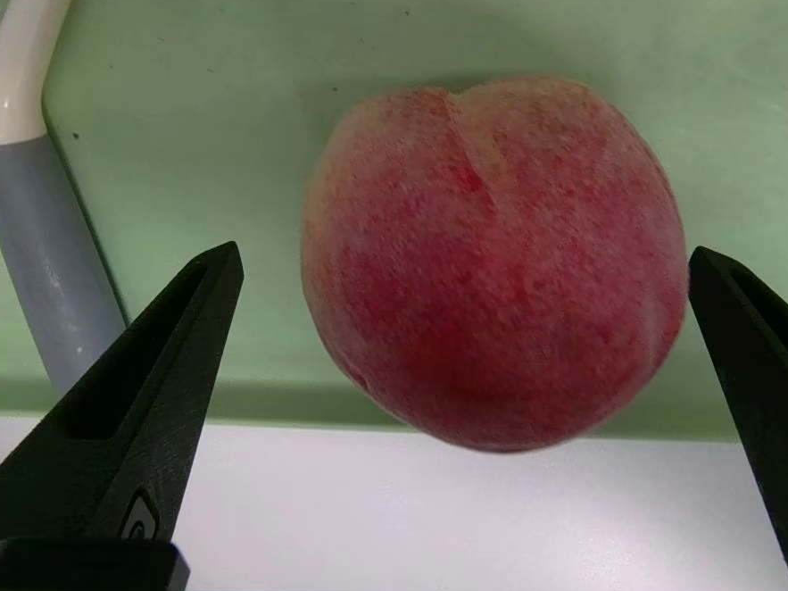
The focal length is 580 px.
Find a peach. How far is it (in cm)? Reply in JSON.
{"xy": [496, 272], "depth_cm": 7.5}
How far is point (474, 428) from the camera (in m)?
0.087
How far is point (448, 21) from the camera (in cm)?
12.4
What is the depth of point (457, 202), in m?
0.077
